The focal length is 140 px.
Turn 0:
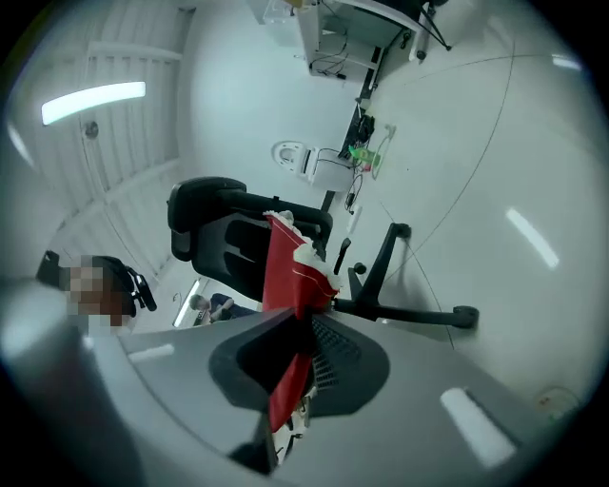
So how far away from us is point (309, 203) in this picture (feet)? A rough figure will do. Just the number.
7
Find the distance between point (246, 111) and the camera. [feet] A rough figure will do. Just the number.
4
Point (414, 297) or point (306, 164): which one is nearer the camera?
point (414, 297)
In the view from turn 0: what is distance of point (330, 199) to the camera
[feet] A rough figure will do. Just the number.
7
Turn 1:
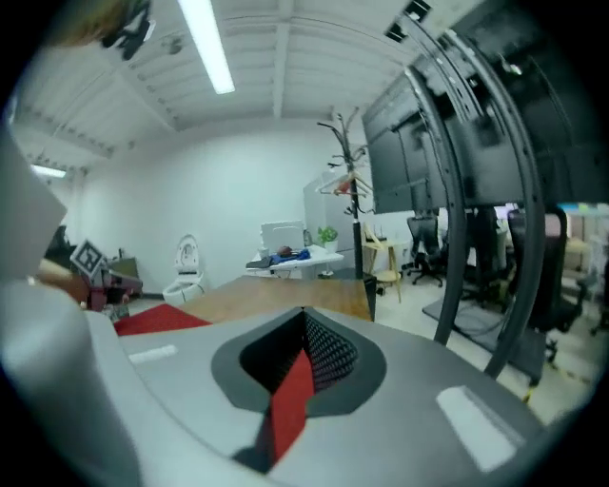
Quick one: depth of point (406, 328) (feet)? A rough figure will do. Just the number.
3
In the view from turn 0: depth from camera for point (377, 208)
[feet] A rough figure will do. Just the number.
3
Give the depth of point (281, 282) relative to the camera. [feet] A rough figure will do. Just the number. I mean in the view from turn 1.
2
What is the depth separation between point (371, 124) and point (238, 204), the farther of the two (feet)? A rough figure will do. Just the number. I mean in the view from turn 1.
4
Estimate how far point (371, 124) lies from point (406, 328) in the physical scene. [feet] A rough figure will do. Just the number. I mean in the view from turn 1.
5
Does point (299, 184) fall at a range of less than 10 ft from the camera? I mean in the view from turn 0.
Yes.
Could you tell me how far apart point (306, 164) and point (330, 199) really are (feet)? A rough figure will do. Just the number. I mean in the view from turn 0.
2
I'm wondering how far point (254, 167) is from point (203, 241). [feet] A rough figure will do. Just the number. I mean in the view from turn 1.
4
